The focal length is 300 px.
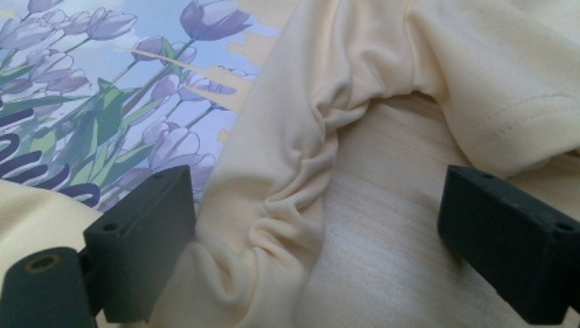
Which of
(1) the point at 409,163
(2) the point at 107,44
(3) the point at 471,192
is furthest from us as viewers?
(2) the point at 107,44

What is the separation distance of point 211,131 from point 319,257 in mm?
63

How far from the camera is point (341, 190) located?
0.107m

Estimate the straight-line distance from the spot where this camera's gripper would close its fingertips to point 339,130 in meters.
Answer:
0.024

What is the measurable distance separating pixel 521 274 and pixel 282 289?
52 mm

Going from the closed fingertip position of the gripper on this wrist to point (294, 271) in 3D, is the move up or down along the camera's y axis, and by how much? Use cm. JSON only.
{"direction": "down", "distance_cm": 2.1}

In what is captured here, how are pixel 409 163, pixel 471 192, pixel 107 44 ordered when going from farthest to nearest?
pixel 107 44 > pixel 409 163 > pixel 471 192

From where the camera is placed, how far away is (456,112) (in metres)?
0.108

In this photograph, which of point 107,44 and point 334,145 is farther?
point 107,44

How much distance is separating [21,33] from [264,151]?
15.4 cm

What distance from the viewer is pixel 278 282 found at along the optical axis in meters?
0.074

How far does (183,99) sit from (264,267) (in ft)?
0.274

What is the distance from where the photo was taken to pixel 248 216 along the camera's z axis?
0.082 meters

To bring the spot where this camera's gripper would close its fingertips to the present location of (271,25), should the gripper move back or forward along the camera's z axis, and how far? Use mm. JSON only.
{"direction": "forward", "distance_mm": 35}

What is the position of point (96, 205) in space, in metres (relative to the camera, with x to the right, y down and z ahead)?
(-0.066, 0.015, 0.102)

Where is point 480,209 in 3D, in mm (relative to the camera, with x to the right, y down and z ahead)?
(47, 11, 72)

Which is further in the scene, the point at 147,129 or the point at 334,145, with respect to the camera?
the point at 147,129

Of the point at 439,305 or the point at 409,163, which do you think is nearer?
the point at 439,305

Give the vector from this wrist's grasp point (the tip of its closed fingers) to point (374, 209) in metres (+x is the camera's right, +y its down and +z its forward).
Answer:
(0.020, 0.009, -0.009)

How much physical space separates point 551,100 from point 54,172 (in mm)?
170

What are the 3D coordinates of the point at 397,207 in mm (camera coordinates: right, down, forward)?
(38, 15, 103)

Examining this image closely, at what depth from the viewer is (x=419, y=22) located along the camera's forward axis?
4.64 inches

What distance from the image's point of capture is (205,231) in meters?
0.084

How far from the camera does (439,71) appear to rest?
0.373 ft

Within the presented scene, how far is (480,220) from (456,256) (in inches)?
1.15

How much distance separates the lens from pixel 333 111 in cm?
9.5

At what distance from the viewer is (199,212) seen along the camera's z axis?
0.088m
